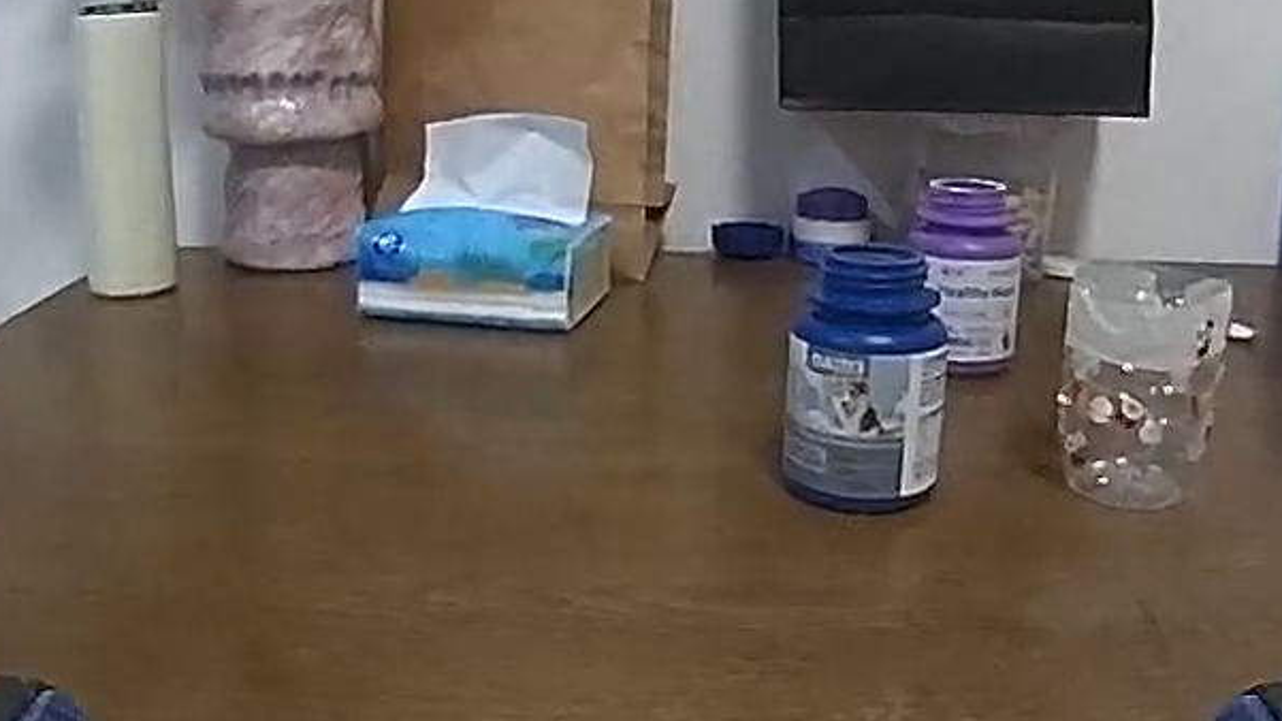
If the image were mistakenly rotated 180 degrees, which side of centre would the dark blue jar land on, right or left? Left.
If the dark blue jar were pushed to the left in the image, would it end up nearer the photo's centre? Yes.
